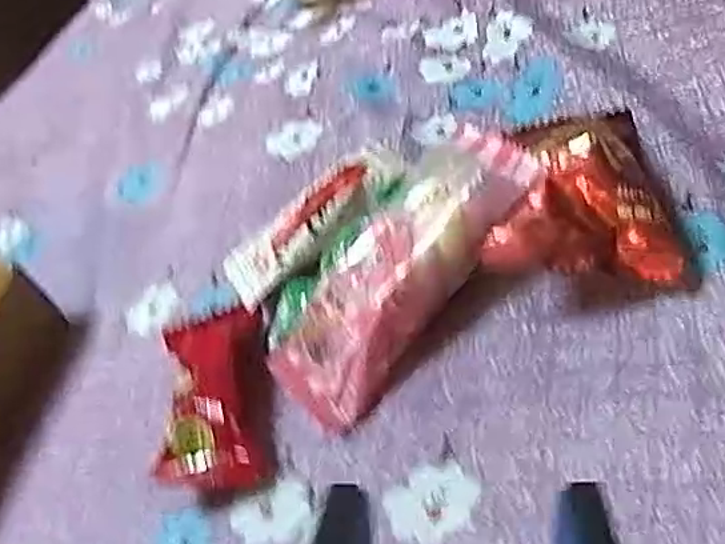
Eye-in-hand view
Q1. If a tracker's offset is estimated x minus true x (rightward positive), and it put the estimate on the dark red snack packet at x=209, y=446 when the truth was the red-and-white packet at x=416, y=247, is the offset negative or positive?
A1. negative

Q2. Looking from the camera, where would a wedge on the red-and-white packet at x=416, y=247 stop it from drifting sideways into the dark red snack packet at x=209, y=446, left or right?
A2. left

